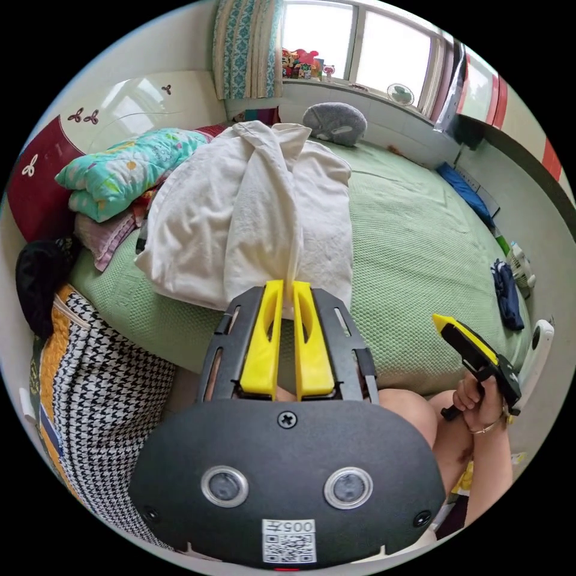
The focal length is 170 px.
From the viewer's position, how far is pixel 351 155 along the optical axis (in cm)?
83.0

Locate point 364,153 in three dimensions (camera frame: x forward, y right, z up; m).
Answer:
(0.906, 0.531, 0.993)

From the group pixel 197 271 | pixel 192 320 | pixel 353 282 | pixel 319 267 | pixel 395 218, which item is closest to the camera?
pixel 197 271

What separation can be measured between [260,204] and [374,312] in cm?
28.2

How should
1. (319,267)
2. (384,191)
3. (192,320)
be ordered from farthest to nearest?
(384,191), (192,320), (319,267)

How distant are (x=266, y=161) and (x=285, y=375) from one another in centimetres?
35.8

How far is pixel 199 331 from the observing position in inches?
11.36

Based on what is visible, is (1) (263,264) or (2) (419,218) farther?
(2) (419,218)

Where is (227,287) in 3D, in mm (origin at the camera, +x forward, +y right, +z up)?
(176, -70, 4)

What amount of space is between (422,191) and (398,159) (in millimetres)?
658

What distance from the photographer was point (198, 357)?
294mm

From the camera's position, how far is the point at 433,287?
1.145 feet

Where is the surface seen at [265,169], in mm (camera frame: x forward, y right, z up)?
(207, -37, 177)

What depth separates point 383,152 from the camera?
1036 millimetres

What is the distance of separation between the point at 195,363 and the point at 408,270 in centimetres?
54.7

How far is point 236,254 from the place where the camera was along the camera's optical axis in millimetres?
179

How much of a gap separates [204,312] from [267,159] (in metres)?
0.28

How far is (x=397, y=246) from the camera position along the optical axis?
1.323 ft

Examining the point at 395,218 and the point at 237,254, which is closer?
the point at 237,254

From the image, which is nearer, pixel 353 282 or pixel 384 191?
pixel 353 282

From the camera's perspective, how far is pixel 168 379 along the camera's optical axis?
0.58m

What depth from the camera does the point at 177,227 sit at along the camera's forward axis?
0.500ft

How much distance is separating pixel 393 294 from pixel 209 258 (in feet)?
1.17
